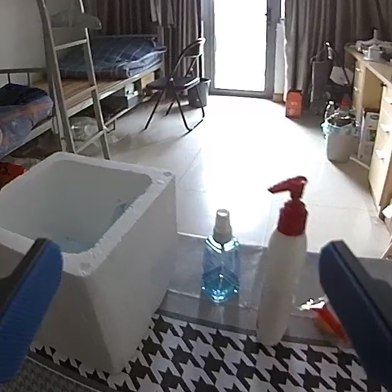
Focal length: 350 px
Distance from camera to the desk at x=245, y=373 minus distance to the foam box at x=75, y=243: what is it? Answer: -2.6 inches
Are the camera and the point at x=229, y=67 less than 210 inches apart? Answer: Yes
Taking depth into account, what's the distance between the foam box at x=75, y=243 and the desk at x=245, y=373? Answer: 9.3 inches
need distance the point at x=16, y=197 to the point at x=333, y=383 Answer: 14.9 inches
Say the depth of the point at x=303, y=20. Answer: 114.8 inches
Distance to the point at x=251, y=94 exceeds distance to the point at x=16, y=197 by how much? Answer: 129.1 inches
